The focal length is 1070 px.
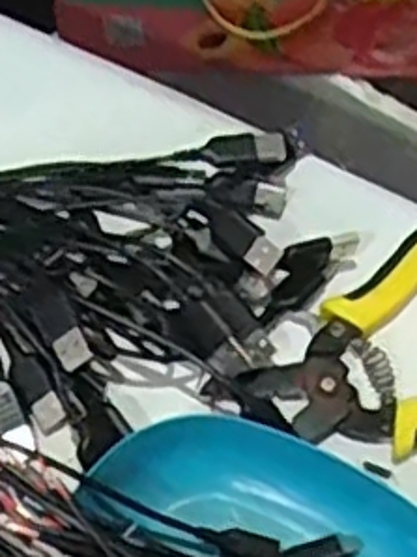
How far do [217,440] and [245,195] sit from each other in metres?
0.121

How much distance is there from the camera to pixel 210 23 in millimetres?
823

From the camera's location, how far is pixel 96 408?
0.414m

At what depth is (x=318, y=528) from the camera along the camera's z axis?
0.390 m

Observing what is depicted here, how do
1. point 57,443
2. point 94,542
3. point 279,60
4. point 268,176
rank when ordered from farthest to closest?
point 279,60, point 268,176, point 57,443, point 94,542

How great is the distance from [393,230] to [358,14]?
0.392 meters

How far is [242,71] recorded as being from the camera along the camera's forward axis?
2.817ft

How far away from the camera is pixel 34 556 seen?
1.160 ft

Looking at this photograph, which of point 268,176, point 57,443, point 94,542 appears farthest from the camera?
point 268,176

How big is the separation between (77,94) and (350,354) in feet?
0.619

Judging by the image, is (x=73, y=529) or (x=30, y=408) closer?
(x=73, y=529)

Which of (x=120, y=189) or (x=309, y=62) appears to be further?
(x=309, y=62)

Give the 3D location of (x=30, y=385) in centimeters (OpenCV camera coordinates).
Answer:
(-7.1, 4.3, 42.6)

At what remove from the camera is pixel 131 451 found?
1.313 feet

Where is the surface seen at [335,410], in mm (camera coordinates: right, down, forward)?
(50, 52, 423)

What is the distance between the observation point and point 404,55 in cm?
83.7

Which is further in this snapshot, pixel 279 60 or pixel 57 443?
pixel 279 60

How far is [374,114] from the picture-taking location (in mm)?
863

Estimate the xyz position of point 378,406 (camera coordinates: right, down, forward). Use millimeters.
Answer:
(66, 50, 422)

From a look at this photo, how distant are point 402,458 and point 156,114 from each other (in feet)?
0.651

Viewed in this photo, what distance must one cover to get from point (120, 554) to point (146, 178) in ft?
0.563

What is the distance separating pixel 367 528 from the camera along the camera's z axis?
15.08 inches

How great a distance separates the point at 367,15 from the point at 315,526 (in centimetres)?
50.7
